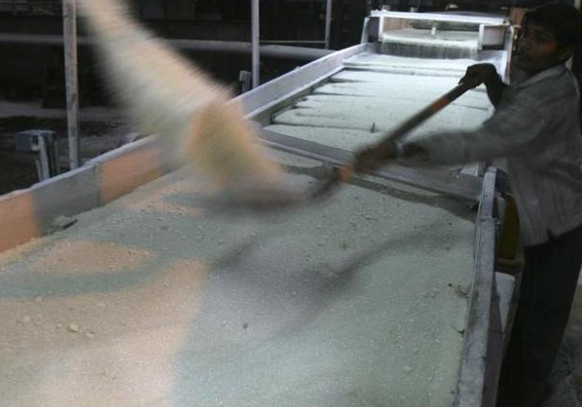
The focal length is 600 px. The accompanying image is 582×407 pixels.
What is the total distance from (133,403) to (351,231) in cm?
135

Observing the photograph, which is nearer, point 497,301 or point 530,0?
point 497,301

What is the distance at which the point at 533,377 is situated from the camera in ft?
8.63

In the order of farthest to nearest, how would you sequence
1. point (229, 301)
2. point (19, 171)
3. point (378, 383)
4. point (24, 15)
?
point (24, 15), point (19, 171), point (229, 301), point (378, 383)

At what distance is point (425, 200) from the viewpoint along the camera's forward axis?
2998 millimetres

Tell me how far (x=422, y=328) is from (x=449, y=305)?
182 mm

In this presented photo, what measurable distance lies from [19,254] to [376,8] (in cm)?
1066

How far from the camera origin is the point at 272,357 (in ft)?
5.75

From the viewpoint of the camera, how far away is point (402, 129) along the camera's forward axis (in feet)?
7.77

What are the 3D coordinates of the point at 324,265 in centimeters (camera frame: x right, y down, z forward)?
(13, 24, 232)

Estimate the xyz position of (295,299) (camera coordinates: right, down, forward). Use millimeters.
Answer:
(14, 330, 2071)

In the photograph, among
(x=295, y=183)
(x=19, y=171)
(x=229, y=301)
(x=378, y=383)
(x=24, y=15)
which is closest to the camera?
(x=378, y=383)

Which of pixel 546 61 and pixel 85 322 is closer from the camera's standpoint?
pixel 85 322

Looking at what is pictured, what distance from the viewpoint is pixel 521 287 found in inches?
106

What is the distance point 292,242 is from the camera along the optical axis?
249 cm

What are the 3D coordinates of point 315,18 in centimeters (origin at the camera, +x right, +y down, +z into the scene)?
(52, -390, 1271)

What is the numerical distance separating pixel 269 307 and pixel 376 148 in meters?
0.66

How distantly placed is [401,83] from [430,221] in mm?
2785

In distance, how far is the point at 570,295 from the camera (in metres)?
2.50

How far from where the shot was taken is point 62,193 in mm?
2521

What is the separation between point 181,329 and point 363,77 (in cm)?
407

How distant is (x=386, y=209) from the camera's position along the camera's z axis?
287cm
